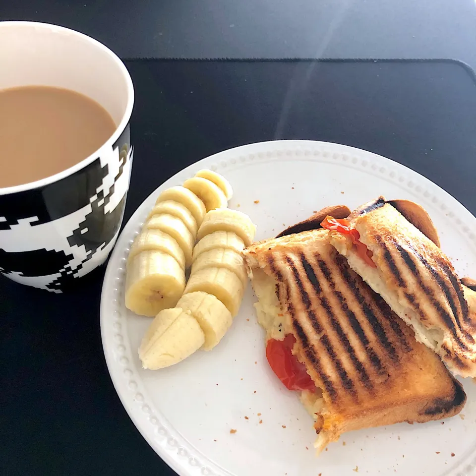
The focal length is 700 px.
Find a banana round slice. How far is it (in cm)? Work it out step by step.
Position in the image: (170, 339)
Edge pixels: (142, 362), (195, 319)
Apparent size = √((195 - 142)² + (362 - 319)²) = 68 px
Physical size ≈ 3.2 cm
Distance = focal length · physical size / apparent size = 700 · 3.2 / 68 = 32.9 cm
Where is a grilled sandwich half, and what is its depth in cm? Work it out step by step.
Position in the image: (345, 340)
Edge pixels: (258, 242), (418, 421)
Apparent size = √((418 - 258)² + (421 - 242)²) = 240 px
Physical size ≈ 11.8 cm
Distance = focal length · physical size / apparent size = 700 · 11.8 / 240 = 34.4 cm
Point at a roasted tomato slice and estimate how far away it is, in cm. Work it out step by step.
Position in the image: (288, 364)
Edge pixels: (271, 338), (304, 389)
Apparent size = √((304 - 271)² + (389 - 338)²) = 61 px
Physical size ≈ 3.0 cm
Distance = focal length · physical size / apparent size = 700 · 3.0 / 61 = 34.4 cm
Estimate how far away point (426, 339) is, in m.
0.344
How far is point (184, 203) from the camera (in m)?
0.376
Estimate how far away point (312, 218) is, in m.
0.389
